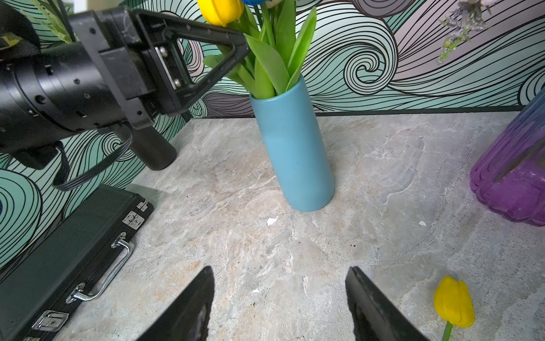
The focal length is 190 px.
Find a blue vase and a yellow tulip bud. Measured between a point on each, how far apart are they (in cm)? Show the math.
Blue vase: at (284, 112), depth ≈ 23.2 cm
Yellow tulip bud: at (220, 12), depth ≈ 15.5 cm
Gap in the image plane ≈ 7.9 cm
Depth gap = 23.2 - 15.5 = 7.7 cm
Total distance = √(gap in the image plane² + depth gap²) = √(7.9² + 7.7²) = 11.0 cm
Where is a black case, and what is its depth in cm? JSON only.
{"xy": [74, 256], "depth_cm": 39.6}
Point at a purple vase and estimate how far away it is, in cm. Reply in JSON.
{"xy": [502, 191], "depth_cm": 24.8}
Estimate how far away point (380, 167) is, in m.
0.381
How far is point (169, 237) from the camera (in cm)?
43.7
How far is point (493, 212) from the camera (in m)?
0.276
